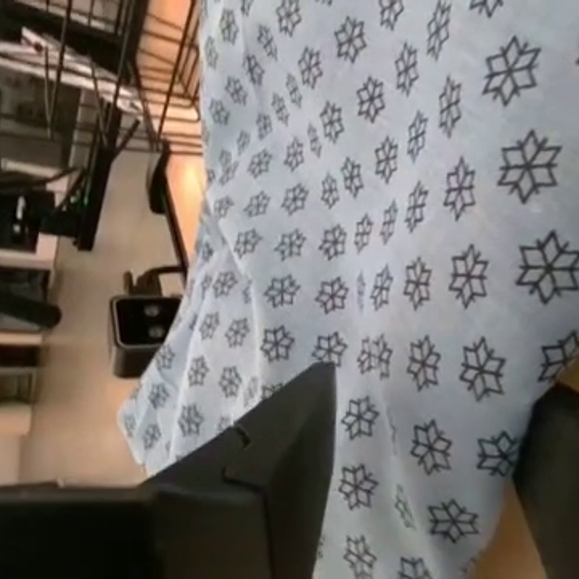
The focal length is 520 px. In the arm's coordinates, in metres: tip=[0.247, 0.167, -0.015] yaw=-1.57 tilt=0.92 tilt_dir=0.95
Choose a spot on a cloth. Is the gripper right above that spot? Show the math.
Cloth: pixel (378, 242)
Spot straight below the gripper: (415, 377)
Error right in the image: about -0.014 m
Error up in the image: about 0.032 m
Image right, in the arm's axes = (cos(yaw), sin(yaw)) = (cos(-1.57), sin(-1.57)) = (0.001, -1.000)
Image up, in the arm's axes = (-sin(yaw), cos(yaw)) = (1.000, 0.001)
Move = error right * image right + error up * image up = -0.014 * (0.001, -1.000) + 0.032 * (1.000, 0.001) = (0.032, 0.014) m
Goal = tip + move = (0.247, 0.167) + (0.032, 0.014) = (0.279, 0.181) m
Length of the move = sqrt(0.032^2 + 0.014^2) = 0.035 m
Lined up (within 0.02 m)? 0.035 >= 0.02, so no
